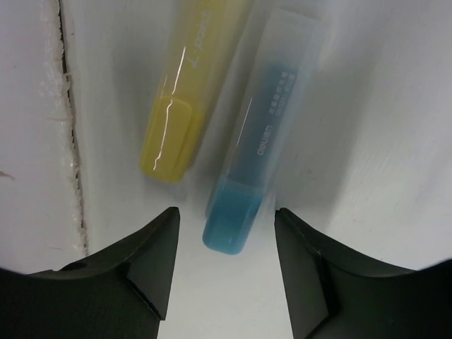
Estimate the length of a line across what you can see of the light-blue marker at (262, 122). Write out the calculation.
Physical size ≈ 2.3 cm
Opposite edges: (239, 115), (288, 131)
Size in pixels = √((288 - 239)² + (131 - 115)²) = 52 px
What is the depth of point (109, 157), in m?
0.15
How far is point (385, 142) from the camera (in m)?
0.13
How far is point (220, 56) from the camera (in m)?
0.11
